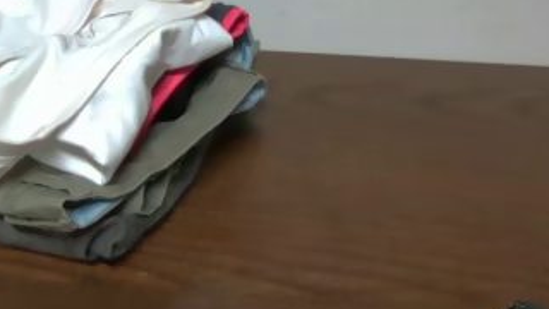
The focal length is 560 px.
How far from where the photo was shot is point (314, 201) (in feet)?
1.30

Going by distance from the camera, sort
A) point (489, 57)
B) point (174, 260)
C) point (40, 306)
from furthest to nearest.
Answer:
point (489, 57) > point (174, 260) > point (40, 306)

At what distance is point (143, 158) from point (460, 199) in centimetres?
22.8

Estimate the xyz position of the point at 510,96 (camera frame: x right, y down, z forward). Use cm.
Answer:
(22.9, -5.7, 55.8)

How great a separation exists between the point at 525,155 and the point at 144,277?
0.33 meters

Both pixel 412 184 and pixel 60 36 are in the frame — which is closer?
pixel 60 36

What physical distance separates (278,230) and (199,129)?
0.08m

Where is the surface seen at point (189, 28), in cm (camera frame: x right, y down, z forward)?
(-5.4, -8.0, 34.8)

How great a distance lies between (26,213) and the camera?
290 mm

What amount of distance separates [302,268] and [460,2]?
14.76 inches

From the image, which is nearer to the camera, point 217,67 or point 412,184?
point 217,67

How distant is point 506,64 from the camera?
62.5 centimetres

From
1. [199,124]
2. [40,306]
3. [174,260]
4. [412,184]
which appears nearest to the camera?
[40,306]

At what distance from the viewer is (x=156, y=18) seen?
335 mm

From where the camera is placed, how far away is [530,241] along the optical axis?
380mm

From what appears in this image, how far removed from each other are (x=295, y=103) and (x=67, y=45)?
0.24m

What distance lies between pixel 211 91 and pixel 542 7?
398 millimetres

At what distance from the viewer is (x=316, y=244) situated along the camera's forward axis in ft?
1.18

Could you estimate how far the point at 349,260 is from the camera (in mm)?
349

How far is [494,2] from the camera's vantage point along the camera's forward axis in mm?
585

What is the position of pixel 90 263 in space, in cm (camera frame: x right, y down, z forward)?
(-11.0, 6.4, 32.5)

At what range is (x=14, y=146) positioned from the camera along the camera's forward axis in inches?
10.86

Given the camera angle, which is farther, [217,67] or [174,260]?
[217,67]
